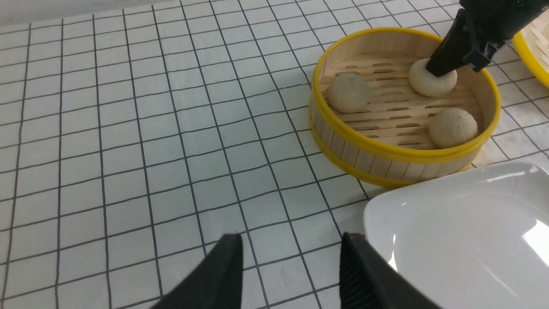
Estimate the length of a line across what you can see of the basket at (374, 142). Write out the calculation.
Actual span ≈ 22.0 cm
Opposite edges: (322, 55), (471, 160)
Span in the image = √((471 - 322)² + (160 - 55)²) = 182 px
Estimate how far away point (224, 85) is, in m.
0.550
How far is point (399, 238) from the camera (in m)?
0.416
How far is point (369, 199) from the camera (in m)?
0.449
